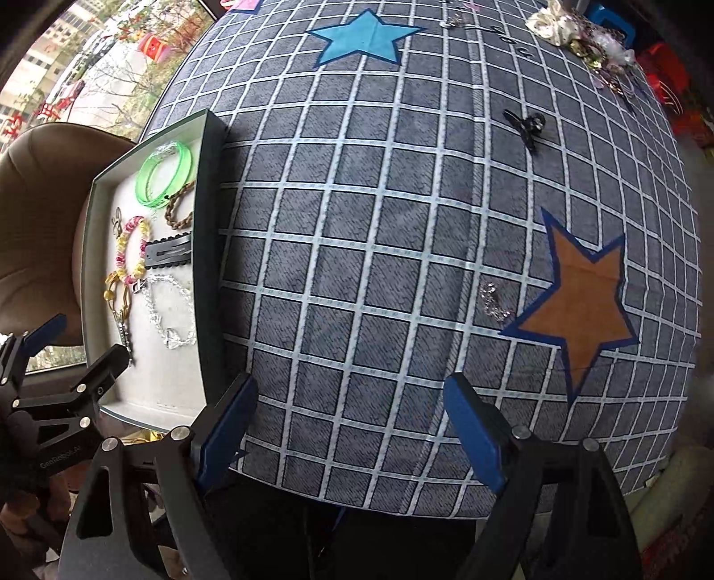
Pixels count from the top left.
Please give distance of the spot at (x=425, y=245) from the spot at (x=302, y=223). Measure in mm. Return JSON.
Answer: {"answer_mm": 92}
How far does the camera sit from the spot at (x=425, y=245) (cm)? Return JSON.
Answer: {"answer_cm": 18.3}
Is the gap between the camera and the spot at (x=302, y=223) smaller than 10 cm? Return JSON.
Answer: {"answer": false}
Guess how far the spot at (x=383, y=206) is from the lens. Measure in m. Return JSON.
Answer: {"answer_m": 0.187}
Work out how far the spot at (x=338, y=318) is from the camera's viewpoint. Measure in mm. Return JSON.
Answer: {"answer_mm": 195}
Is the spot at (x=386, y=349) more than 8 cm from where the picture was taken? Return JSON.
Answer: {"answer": true}
